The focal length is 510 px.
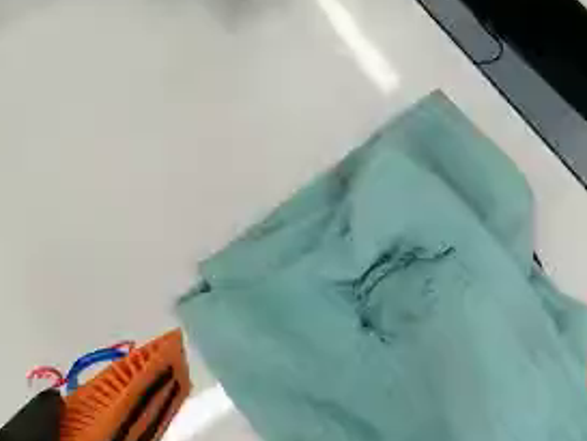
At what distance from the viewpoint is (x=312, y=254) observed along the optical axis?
0.929 ft

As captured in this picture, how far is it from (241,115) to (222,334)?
0.146m

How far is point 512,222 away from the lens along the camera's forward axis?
10.00 inches

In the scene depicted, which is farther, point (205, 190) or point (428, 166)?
point (205, 190)

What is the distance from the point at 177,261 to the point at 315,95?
0.450ft

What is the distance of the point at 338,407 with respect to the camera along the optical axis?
10.14 inches

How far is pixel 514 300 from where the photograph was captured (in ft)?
0.792

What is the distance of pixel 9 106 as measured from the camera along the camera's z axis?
1.276 ft

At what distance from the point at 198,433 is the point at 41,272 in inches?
5.48

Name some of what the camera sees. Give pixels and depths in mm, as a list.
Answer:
- green towel [416, 315]: 252 mm

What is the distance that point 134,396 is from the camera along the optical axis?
15.6 cm

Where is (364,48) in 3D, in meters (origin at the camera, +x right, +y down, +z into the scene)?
(0.049, -0.118, 0.352)

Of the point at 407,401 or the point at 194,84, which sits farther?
the point at 194,84

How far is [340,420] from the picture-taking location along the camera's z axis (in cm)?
25.6

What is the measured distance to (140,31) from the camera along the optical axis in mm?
392

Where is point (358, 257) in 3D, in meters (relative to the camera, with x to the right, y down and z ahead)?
(0.035, 0.020, 0.272)

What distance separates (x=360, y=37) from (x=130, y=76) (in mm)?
160

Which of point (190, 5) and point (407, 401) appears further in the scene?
point (190, 5)
